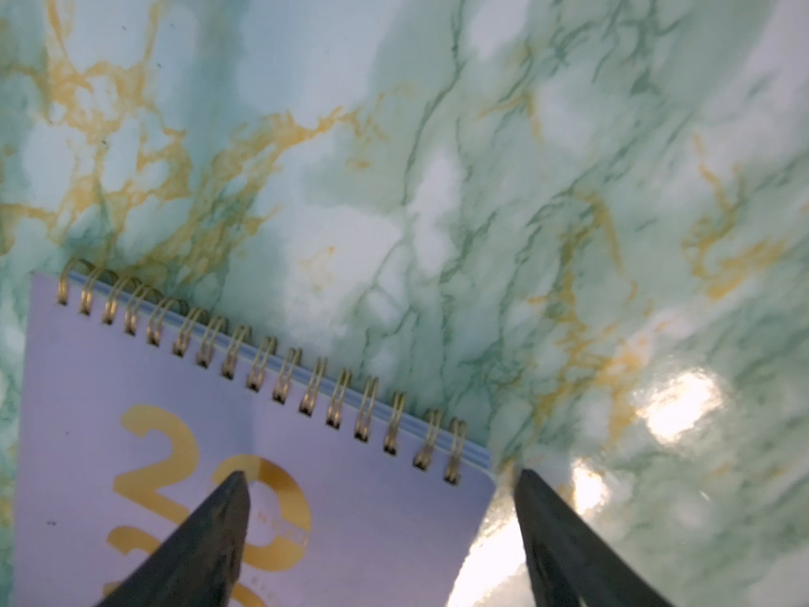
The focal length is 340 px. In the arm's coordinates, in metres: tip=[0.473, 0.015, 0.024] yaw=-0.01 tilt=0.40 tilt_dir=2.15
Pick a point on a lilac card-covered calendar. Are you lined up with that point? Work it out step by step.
Lilac card-covered calendar: at (160, 405)
Where the gripper would land: (375, 490)
Error right in the image: about -0.068 m
Error up in the image: about 0.017 m
Image right, in the arm's axes = (cos(yaw), sin(yaw)) = (cos(-0.01), sin(-0.01)) = (1.000, -0.010)
Image up, in the arm's axes = (-sin(yaw), cos(yaw)) = (0.010, 1.000)
Move = error right * image right + error up * image up = -0.068 * (1.000, -0.010) + 0.017 * (0.010, 1.000) = (-0.068, 0.018) m
Target = tip + move = (0.473, 0.015) + (-0.068, 0.018) = (0.405, 0.033) m
Length of the move = sqrt((-0.068)^2 + 0.018^2) = 0.070 m
Lined up (within 0.02 m)? 0.070 >= 0.02, so no
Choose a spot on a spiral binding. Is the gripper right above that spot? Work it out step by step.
Spiral binding: at (308, 401)
Where the gripper would land: (375, 490)
Error right in the image: about -0.020 m
Error up in the image: about 0.022 m
Image right, in the arm's axes = (cos(yaw), sin(yaw)) = (cos(-0.01), sin(-0.01)) = (1.000, -0.010)
Image up, in the arm's axes = (-sin(yaw), cos(yaw)) = (0.010, 1.000)
Move = error right * image right + error up * image up = -0.020 * (1.000, -0.010) + 0.022 * (0.010, 1.000) = (-0.020, 0.022) m
Target = tip + move = (0.473, 0.015) + (-0.020, 0.022) = (0.453, 0.037) m
Length of the move = sqrt((-0.020)^2 + 0.022^2) = 0.030 m
Lined up (within 0.02 m)? 0.030 >= 0.02, so no
